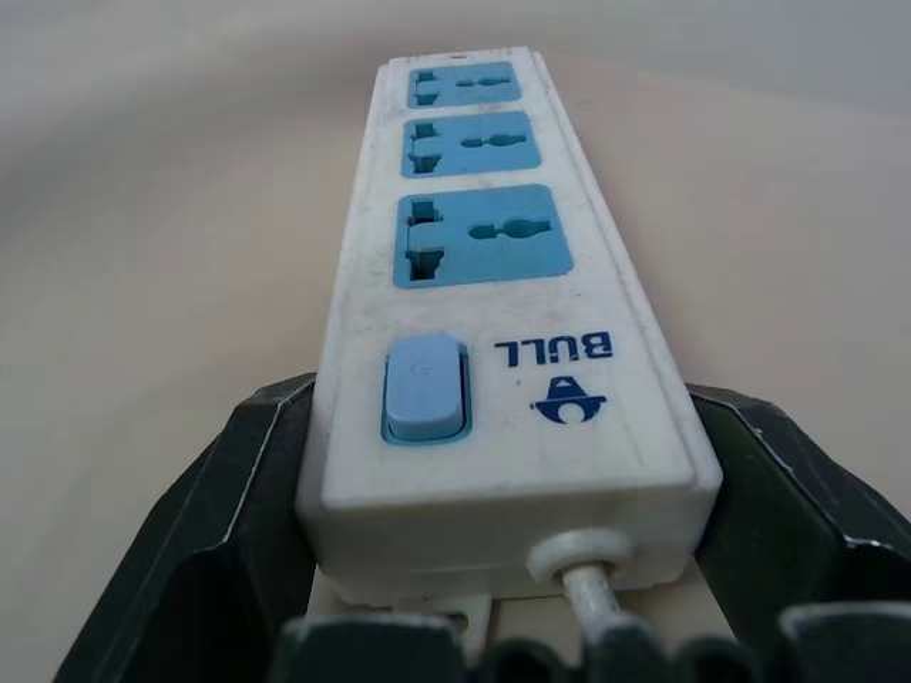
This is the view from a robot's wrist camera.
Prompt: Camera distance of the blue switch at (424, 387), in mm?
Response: 76 mm

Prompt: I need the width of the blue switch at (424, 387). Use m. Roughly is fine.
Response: 0.01 m

